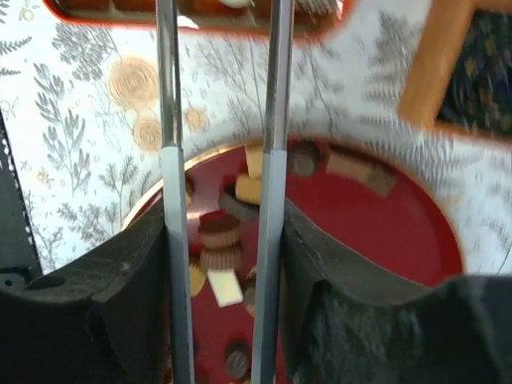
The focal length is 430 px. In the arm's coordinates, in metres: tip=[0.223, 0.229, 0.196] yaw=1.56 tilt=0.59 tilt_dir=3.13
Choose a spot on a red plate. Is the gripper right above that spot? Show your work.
Red plate: pixel (394, 227)
Spot straight below the gripper: (226, 105)
Error right in the picture ≈ 0.141 m
Error up in the picture ≈ -0.104 m
Picture right, in the arm's axes = (cos(yaw), sin(yaw)) = (cos(1.56), sin(1.56)) = (0.011, 1.000)
Picture up, in the arm's axes = (-sin(yaw), cos(yaw)) = (-1.000, 0.011)
Move = error right × picture right + error up × picture up = 0.141 × (0.011, 1.000) + (-0.104) × (-1.000, 0.011) = (0.106, 0.140) m
Target = tip + move = (0.223, 0.229) + (0.106, 0.140) = (0.329, 0.369) m
Length of the move = √(0.106² + 0.140²) = 0.176 m
Lined up (within 0.02 m)? 0.176 ≥ 0.02, so no
